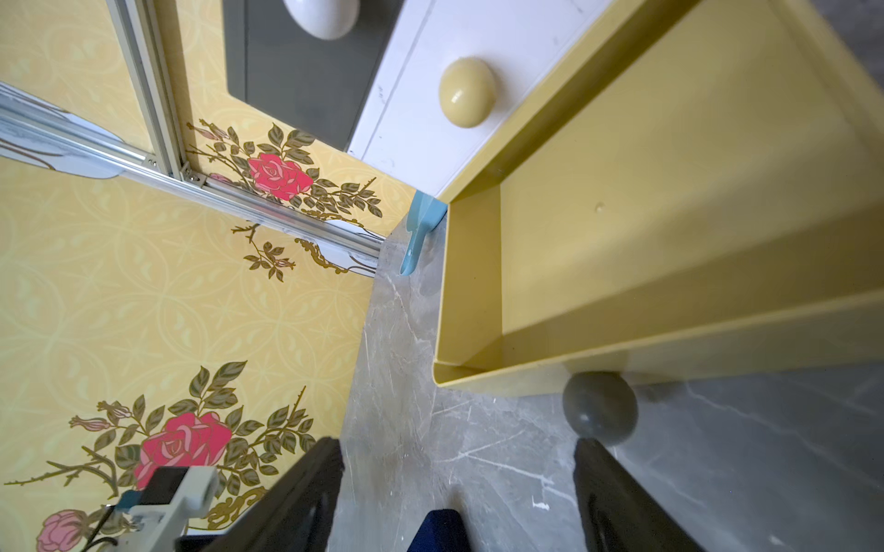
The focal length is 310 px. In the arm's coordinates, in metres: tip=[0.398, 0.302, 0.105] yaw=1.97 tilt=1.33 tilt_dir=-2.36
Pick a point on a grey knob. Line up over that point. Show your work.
Grey knob: pixel (600, 409)
Spot straight below the gripper: (642, 481)
Error right in the picture ≈ 0.014 m, ignoring height (the point only appears left of the landing spot because of the viewpoint)
Error up in the picture ≈ 0.019 m
Picture right, in the arm's axes = (cos(yaw), sin(yaw)) = (cos(1.97), sin(1.97)) = (-0.389, 0.921)
Picture up, in the arm's axes = (-sin(yaw), cos(yaw)) = (-0.921, -0.389)
Move = error right × picture right + error up × picture up = 0.014 × (-0.389, 0.921) + 0.019 × (-0.921, -0.389) = (-0.023, 0.006) m
Target = tip + move = (0.398, 0.302) + (-0.023, 0.006) = (0.375, 0.308) m
Distance to move = √((-0.023)² + 0.006²) = 0.024 m
Lined up before moving (within 0.02 m)? 0.024 ≥ 0.02, so no
